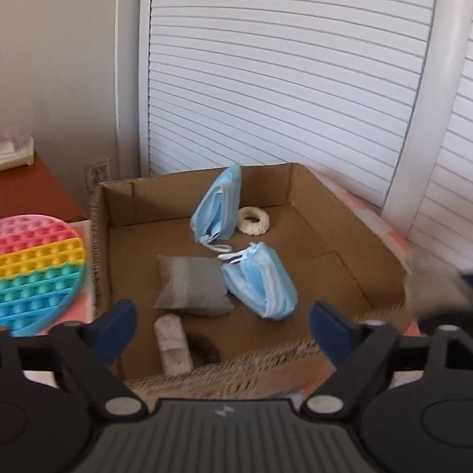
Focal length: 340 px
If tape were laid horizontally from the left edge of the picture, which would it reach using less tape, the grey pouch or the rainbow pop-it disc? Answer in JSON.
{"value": "the rainbow pop-it disc"}
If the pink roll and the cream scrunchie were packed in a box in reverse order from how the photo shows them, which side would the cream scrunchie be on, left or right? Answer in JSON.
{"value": "left"}
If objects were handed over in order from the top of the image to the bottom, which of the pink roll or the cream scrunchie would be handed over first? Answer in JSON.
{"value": "the cream scrunchie"}
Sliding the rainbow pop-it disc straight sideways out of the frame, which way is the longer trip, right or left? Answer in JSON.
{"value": "right"}
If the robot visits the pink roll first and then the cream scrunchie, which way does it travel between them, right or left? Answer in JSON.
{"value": "right"}
